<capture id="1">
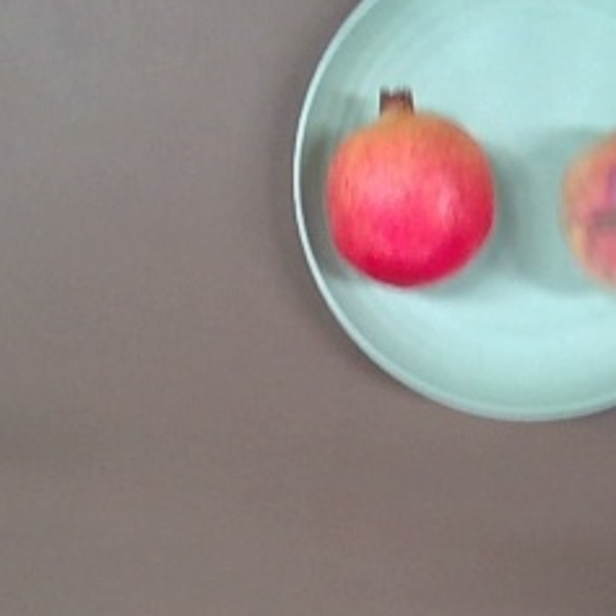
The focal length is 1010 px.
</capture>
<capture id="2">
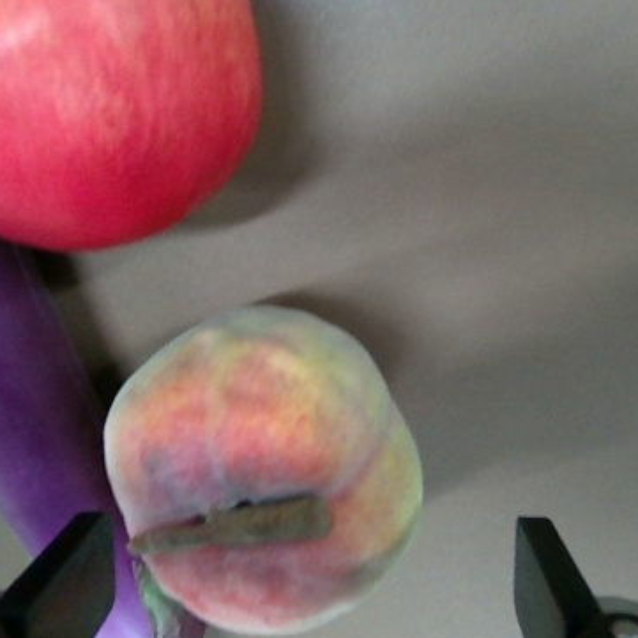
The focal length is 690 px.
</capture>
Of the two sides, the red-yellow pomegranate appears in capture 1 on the right.
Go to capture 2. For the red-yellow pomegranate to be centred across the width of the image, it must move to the right.
